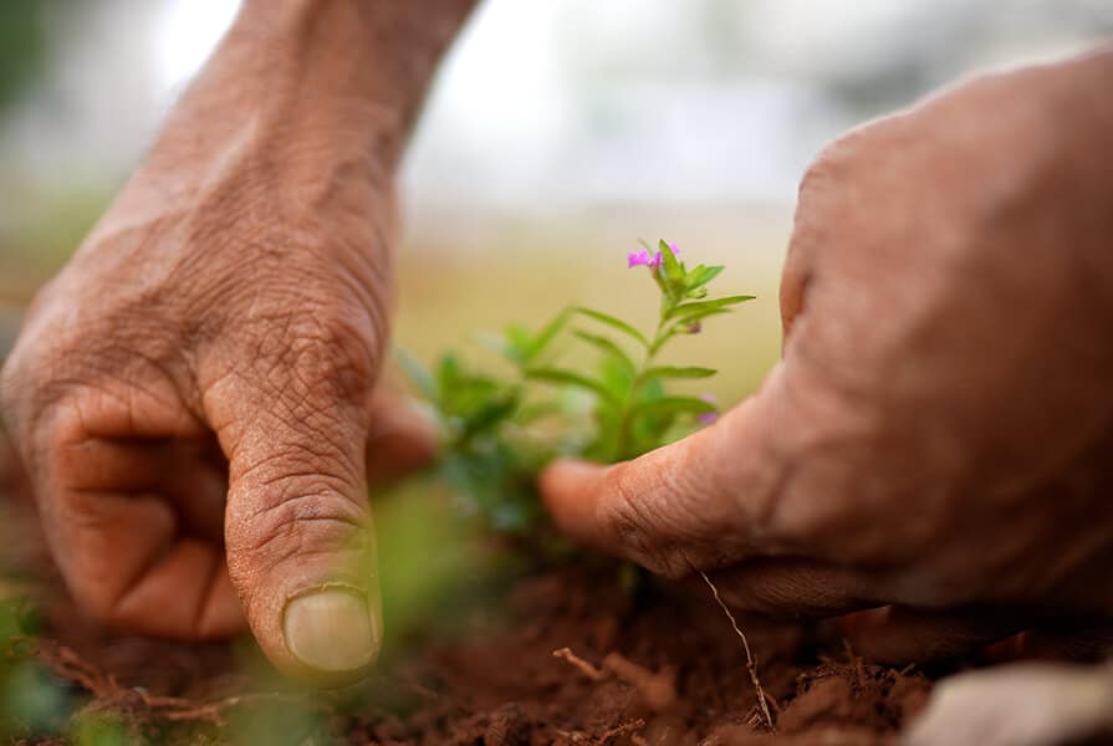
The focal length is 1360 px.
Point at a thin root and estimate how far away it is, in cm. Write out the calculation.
Location: (749, 659)
Edge pixels: (703, 571), (775, 731)
Apparent span = √((775 − 703)² + (731 − 571)²) = 175 px
True span ≈ 2.6 cm
Depth = focal length × true span ÷ apparent span = 1360 × 2.6 ÷ 175 = 20.2 cm
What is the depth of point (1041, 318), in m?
0.163
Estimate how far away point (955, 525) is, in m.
0.172
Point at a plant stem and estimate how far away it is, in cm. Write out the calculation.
Location: (638, 387)
Edge pixels: (612, 460), (668, 302)
Apparent span = √((668 − 612)² + (460 − 302)²) = 168 px
True span ≈ 3.1 cm
Depth = focal length × true span ÷ apparent span = 1360 × 3.1 ÷ 168 = 25.1 cm
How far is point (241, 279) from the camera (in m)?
0.240
